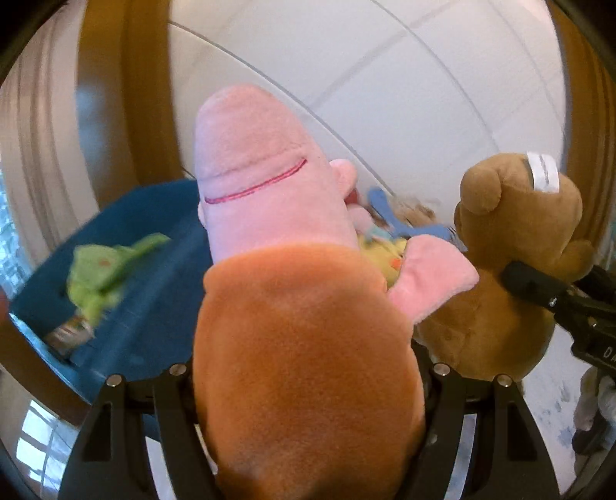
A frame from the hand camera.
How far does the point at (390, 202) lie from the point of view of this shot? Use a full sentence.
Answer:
In camera coordinates, the point at (390, 202) has a depth of 71.7 cm.
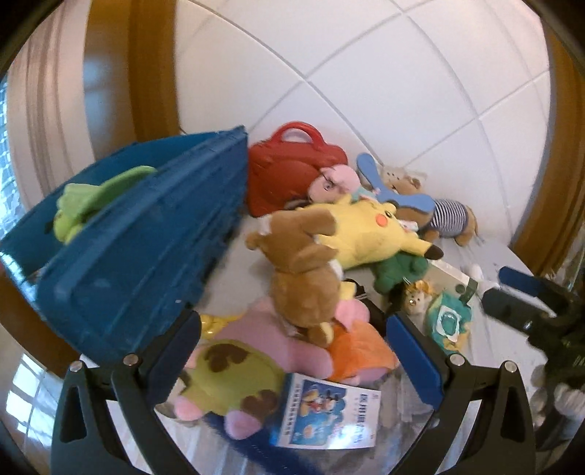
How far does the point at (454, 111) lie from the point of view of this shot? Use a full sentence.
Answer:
In camera coordinates, the point at (454, 111) has a depth of 48.8 cm.
